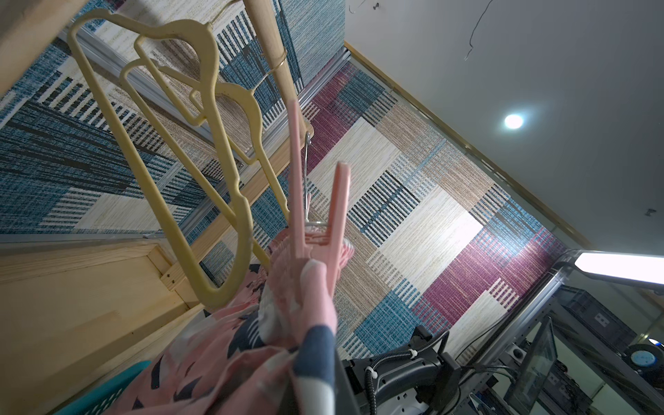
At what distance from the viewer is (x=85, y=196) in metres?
0.524

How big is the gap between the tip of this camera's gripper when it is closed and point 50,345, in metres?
0.499

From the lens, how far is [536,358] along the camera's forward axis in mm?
602

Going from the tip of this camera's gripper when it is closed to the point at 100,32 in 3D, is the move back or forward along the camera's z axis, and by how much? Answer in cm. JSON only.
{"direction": "forward", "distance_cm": 25.7}

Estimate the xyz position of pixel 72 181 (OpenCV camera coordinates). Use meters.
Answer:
(-0.521, -0.039, 0.486)

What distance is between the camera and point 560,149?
1.504m

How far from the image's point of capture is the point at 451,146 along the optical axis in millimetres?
781

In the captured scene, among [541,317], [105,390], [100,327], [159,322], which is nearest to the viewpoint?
[105,390]

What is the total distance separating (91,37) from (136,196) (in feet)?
1.283

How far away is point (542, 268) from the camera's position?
2.383ft

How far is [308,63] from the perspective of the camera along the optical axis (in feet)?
2.558

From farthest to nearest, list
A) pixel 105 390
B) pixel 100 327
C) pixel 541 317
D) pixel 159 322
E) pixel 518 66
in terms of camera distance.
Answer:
pixel 518 66, pixel 541 317, pixel 159 322, pixel 100 327, pixel 105 390

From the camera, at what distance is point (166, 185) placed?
680mm

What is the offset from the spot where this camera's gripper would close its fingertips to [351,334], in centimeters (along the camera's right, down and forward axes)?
(9.8, 35.3, 65.8)

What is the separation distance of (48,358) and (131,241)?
0.310m

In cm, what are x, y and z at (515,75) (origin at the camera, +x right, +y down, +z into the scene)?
(116.6, -70.3, 138.8)

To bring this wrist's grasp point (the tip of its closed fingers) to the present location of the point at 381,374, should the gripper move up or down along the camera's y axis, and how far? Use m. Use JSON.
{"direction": "down", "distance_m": 0.232}

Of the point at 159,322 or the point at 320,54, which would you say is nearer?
the point at 159,322

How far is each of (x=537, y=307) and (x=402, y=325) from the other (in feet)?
1.322

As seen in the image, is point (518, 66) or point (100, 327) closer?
point (100, 327)

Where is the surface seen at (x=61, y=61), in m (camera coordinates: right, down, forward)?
(-0.407, -0.206, 0.363)

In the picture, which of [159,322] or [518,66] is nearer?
[159,322]

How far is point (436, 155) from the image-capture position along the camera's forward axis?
78.4 centimetres

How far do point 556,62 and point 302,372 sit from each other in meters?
1.814

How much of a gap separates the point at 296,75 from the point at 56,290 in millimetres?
752

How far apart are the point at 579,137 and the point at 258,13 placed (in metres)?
1.954

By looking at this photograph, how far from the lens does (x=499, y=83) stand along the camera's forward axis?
149.2cm
